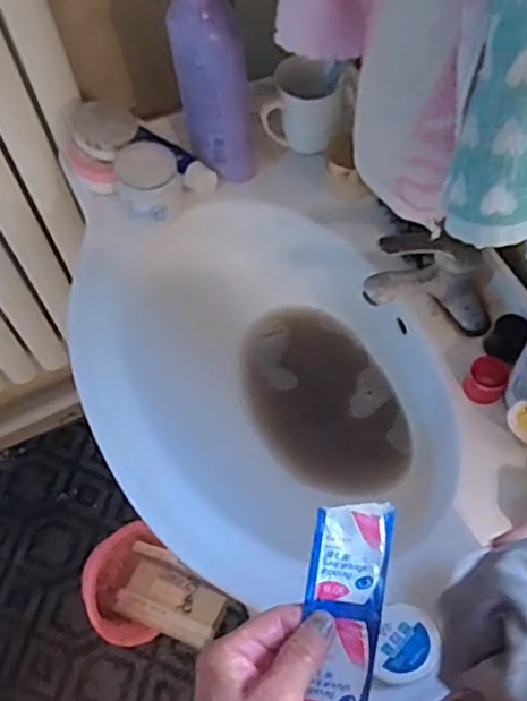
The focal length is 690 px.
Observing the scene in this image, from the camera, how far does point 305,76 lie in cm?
95.9

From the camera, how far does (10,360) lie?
4.285ft

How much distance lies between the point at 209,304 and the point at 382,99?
402mm

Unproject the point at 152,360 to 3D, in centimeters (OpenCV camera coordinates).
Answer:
(-13.2, 1.9, 87.3)

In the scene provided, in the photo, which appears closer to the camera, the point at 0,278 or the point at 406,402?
the point at 406,402

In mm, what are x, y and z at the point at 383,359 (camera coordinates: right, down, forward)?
(159, 16, 913)

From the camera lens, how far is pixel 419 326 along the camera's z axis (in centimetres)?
81.9

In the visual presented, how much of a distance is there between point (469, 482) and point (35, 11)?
0.726m

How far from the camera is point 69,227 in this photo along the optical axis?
1.146 meters

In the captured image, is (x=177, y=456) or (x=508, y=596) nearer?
(x=508, y=596)

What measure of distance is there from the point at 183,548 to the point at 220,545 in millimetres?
37

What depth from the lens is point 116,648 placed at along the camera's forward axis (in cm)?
134.2

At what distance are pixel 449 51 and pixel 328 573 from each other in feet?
1.268

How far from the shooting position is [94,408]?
0.775 meters

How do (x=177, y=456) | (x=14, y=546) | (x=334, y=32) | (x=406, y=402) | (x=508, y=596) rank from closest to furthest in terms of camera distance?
1. (x=508, y=596)
2. (x=334, y=32)
3. (x=177, y=456)
4. (x=406, y=402)
5. (x=14, y=546)

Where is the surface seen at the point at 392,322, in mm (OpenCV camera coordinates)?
(164, -31, 879)

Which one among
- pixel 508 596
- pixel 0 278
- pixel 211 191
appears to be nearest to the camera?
pixel 508 596

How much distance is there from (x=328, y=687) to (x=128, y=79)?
3.113 feet

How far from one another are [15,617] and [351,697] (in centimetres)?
127.5

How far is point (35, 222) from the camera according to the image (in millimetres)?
1124

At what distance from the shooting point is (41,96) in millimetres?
997

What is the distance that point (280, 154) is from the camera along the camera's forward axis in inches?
38.90

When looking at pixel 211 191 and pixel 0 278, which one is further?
pixel 0 278
